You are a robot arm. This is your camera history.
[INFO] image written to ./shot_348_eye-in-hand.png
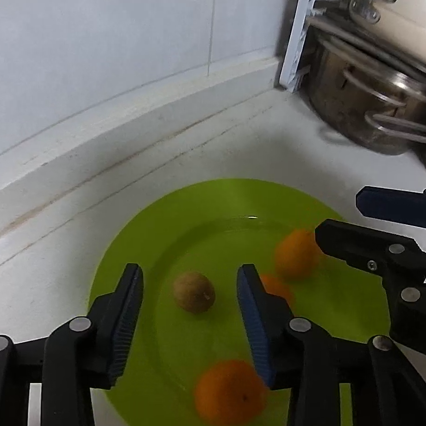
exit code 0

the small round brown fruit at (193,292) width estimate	1.1 inches.
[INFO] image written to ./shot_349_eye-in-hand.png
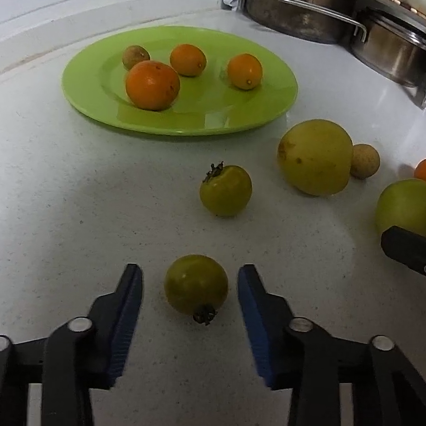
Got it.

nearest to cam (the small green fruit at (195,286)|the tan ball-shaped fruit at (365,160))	The small green fruit.
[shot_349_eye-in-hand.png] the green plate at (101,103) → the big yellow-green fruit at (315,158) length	6.3 inches.
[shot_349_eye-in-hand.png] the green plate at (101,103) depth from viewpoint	8.1 inches.
